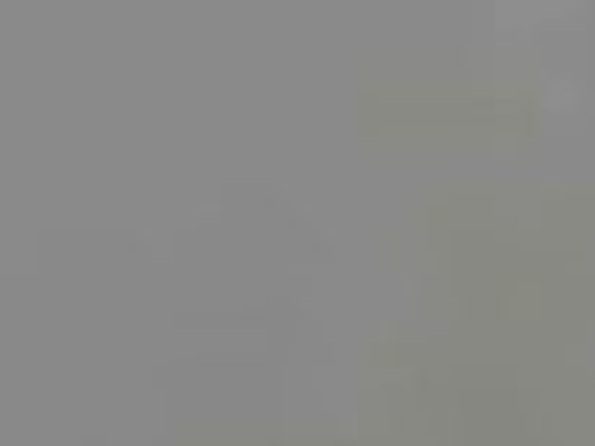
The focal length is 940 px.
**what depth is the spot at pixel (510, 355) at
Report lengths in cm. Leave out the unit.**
67.8

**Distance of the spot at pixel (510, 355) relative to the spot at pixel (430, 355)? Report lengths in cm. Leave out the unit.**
5.9

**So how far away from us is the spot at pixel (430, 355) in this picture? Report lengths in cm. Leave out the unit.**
69.1

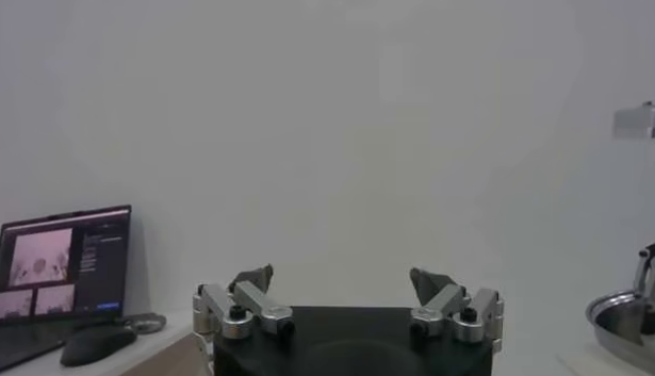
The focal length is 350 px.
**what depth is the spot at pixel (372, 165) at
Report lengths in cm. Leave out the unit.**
71.1

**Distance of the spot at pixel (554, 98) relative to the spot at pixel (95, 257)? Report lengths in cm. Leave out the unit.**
99.6

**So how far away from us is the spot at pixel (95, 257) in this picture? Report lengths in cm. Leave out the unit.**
76.3

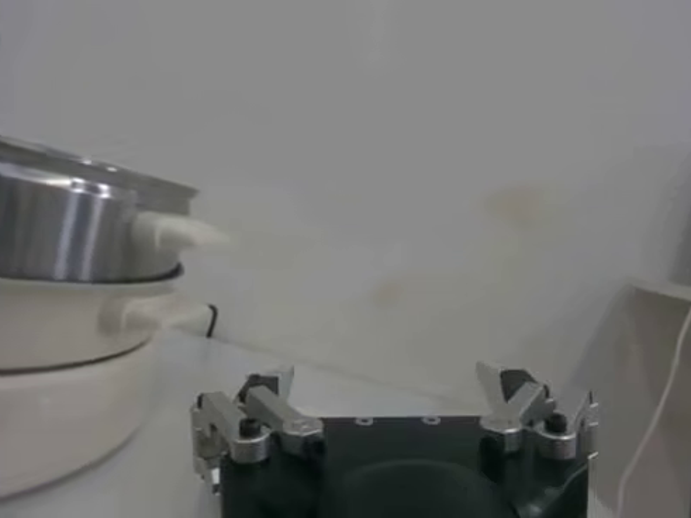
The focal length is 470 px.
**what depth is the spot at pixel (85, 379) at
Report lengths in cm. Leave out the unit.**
31.1

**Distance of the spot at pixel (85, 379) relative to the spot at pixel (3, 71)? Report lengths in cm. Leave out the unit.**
65.2

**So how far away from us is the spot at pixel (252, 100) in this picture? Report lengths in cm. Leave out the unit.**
72.5

